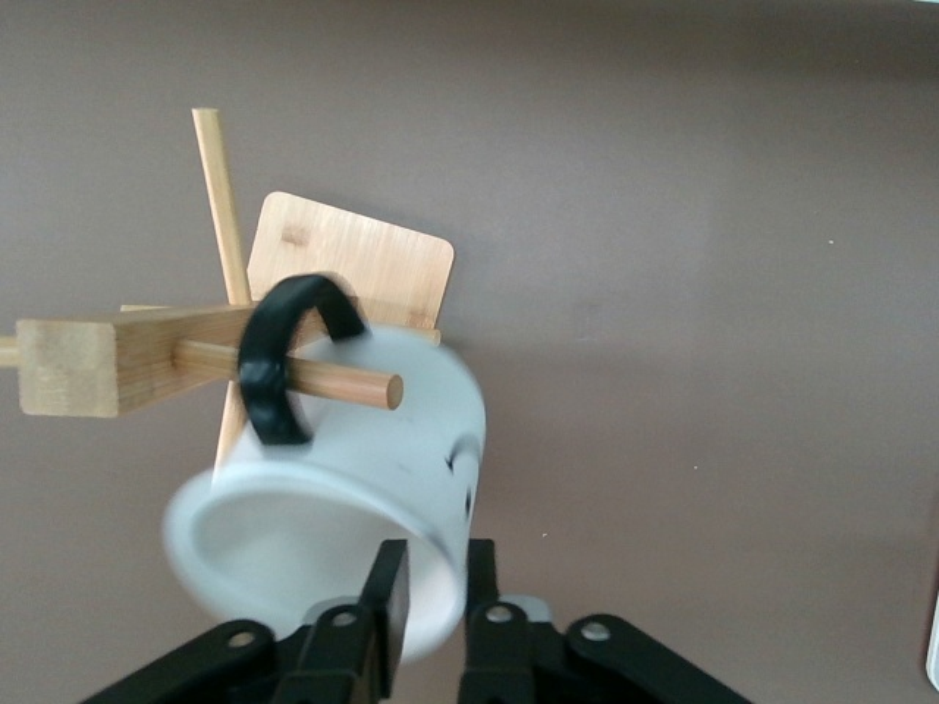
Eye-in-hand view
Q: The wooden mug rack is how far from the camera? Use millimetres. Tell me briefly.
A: 148 millimeters or so.
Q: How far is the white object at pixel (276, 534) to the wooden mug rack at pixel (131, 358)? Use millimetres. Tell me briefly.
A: Around 69 millimeters.
